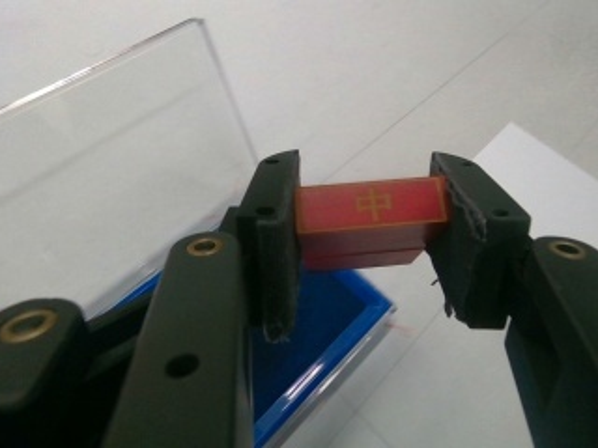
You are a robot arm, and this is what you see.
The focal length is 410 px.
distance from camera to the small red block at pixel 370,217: 7.5 cm
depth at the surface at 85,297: 19.3 cm
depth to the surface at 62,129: 24.1 cm
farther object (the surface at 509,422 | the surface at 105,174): the surface at 105,174
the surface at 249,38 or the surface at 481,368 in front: the surface at 481,368
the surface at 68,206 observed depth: 21.6 cm
